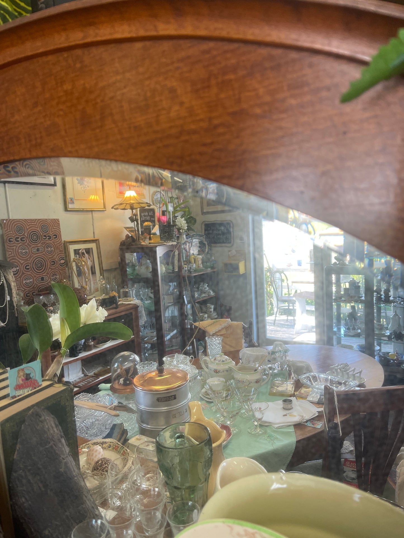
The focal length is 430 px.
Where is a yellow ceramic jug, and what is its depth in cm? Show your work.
Position in the image: (215, 442)
Edges: (200, 402), (212, 494)
Size in pixels = √((212 − 200)² + (494 − 402)²) = 93 px
True size ≈ 23.3 cm
Depth = focal length × true size / size in pixels = 430 × 23.3 / 93 = 107.7 cm
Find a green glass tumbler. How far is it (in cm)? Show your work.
Position in the image: (186, 461)
Edges: (181, 422), (190, 500)
Size in pixels = √((190 − 181)² + (500 − 422)²) = 79 px
True size ≈ 16.4 cm
Depth = focal length × true size / size in pixels = 430 × 16.4 / 79 = 89.3 cm
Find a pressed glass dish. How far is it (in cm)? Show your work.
Position in the image: (326, 380)
Edges: (299, 379), (357, 385)
Size in pixels = √((357 − 299)² + (385 − 379)²) = 58 px
True size ≈ 22.9 cm
Depth = focal length × true size / size in pixels = 430 × 22.9 / 58 = 169.8 cm
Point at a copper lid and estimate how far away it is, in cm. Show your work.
Position in the image: (161, 380)
Edges: (133, 383), (188, 376)
Size in pixels = √((188 − 133)² + (383 − 376)²) = 55 px
True size ≈ 14.9 cm
Depth = focal length × true size / size in pixels = 430 × 14.9 / 55 = 116.5 cm
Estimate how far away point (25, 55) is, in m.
0.782
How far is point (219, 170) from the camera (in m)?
0.635
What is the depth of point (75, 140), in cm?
74.4
